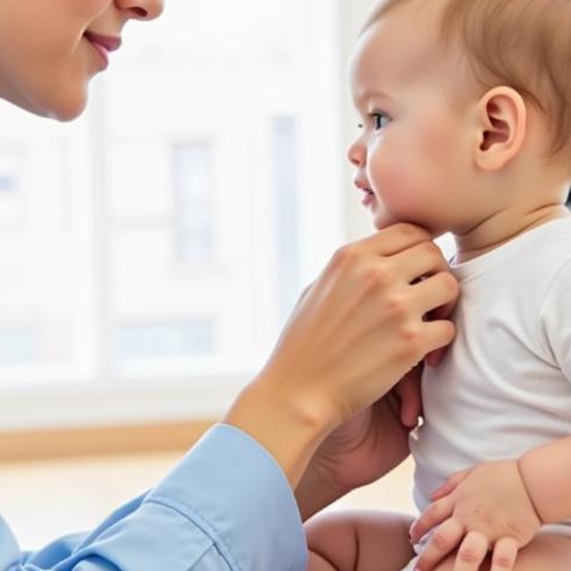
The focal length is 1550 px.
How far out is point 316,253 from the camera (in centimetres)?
531

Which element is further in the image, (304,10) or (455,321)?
(304,10)

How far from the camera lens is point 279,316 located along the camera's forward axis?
5.38m

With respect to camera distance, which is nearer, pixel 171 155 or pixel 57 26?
pixel 57 26

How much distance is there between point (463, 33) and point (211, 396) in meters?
4.00

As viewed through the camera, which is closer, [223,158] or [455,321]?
[455,321]

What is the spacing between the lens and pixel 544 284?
3.57 ft

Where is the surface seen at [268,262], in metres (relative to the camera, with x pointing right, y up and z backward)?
(-0.06, 0.08, -5.41)

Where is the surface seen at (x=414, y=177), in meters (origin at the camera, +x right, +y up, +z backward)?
(0.10, 0.08, -1.16)

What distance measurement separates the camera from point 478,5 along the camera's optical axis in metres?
1.16

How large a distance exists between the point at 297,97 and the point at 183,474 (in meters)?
4.51

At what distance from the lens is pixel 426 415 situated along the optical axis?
3.80ft

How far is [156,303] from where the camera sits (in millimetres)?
5364

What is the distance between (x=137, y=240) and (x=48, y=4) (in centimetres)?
425

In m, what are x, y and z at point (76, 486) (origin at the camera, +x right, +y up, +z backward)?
(-0.59, -0.57, -4.38)

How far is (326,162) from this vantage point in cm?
522

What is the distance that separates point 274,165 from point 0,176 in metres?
0.95

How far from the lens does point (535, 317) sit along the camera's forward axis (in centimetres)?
109

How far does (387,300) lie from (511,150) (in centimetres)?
16

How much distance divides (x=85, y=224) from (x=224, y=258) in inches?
24.1

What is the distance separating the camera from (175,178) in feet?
17.5
